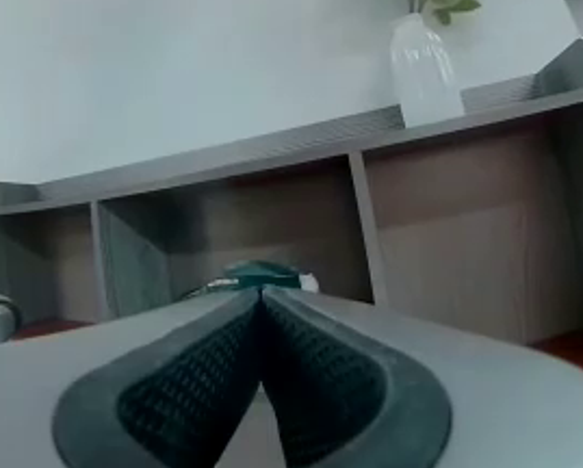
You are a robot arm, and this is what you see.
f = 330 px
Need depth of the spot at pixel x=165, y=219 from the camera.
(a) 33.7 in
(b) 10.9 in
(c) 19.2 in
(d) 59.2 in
(c) 19.2 in
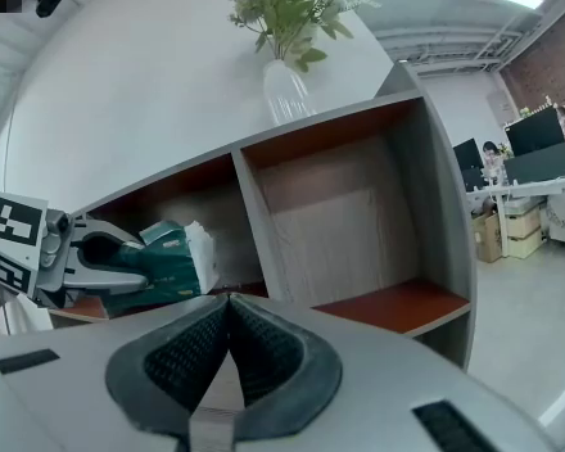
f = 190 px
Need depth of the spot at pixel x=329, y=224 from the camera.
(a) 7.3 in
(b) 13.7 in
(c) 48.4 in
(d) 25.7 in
(b) 13.7 in
